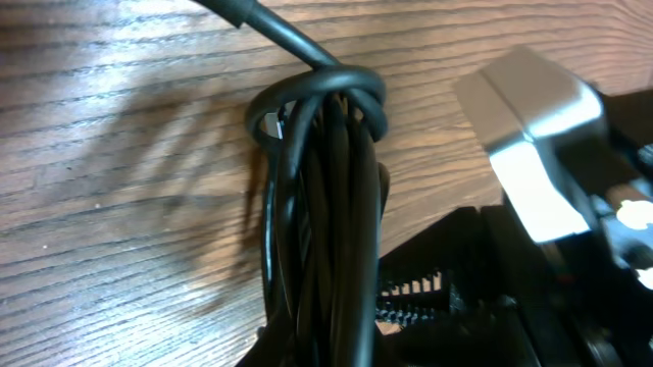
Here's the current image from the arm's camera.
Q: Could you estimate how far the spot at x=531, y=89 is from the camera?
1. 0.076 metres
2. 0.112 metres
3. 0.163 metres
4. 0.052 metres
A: 1.
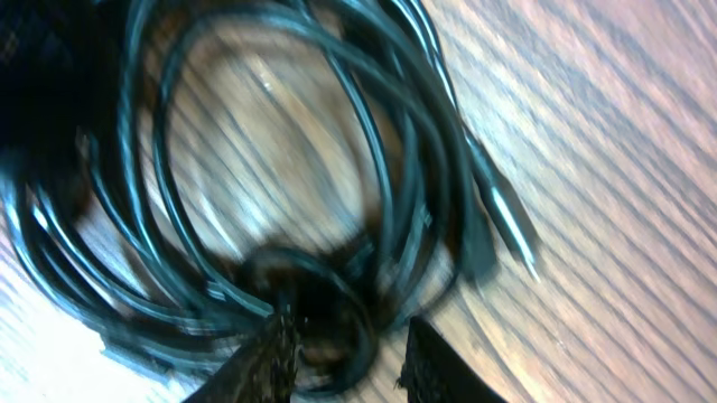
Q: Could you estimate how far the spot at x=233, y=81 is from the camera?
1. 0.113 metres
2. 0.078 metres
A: 1.
